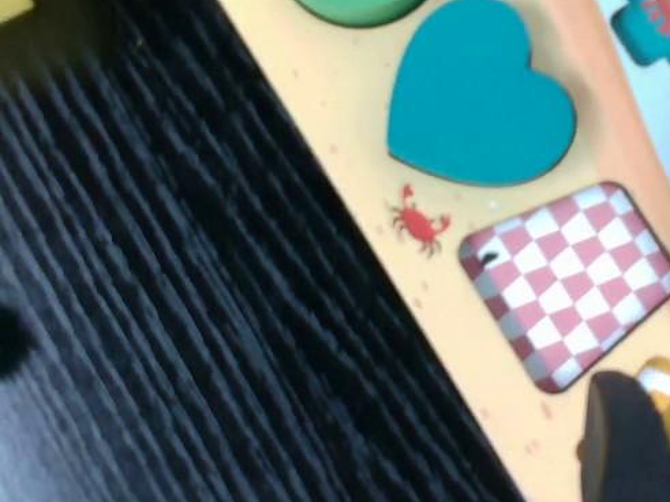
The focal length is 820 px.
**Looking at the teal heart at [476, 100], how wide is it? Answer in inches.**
1.4 in

